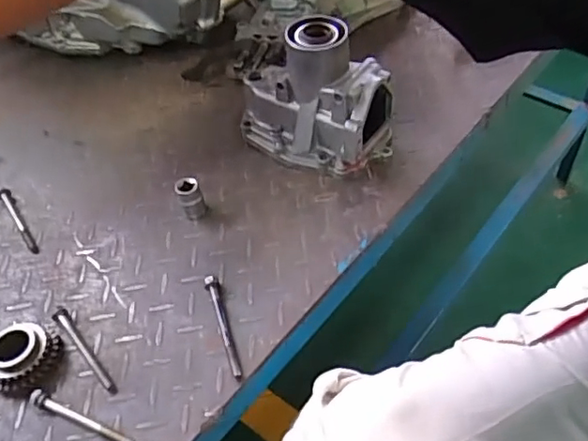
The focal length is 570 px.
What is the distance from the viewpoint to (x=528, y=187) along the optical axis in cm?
114.9

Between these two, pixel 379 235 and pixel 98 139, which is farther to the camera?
pixel 98 139

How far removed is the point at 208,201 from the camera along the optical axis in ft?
2.084

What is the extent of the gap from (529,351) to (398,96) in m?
0.402

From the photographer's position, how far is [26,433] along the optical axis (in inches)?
18.85

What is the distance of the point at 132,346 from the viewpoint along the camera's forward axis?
20.42 inches

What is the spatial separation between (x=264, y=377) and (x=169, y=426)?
0.087 meters

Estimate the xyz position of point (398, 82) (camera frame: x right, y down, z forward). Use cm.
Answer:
(13.7, -18.1, 74.7)

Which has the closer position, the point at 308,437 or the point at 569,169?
the point at 308,437

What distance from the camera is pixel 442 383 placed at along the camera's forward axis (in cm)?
40.5

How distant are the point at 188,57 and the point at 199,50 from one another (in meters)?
0.019

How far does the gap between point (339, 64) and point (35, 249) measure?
0.369 m

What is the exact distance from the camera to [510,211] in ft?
3.723

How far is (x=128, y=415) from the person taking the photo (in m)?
0.477

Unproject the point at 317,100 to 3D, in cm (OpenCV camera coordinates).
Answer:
(2.5, -12.6, 60.4)

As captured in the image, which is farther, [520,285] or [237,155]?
[520,285]

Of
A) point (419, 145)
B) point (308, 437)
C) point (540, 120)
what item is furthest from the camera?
point (540, 120)

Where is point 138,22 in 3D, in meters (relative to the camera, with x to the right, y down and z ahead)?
(-0.208, -0.265, 0.784)

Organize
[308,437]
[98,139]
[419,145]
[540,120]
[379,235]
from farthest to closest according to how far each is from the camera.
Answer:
[540,120] > [98,139] > [419,145] > [379,235] > [308,437]

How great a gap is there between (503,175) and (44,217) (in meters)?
1.121

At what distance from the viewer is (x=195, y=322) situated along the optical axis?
0.530m

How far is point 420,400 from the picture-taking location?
39.1 centimetres

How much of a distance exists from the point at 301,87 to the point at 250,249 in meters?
0.177
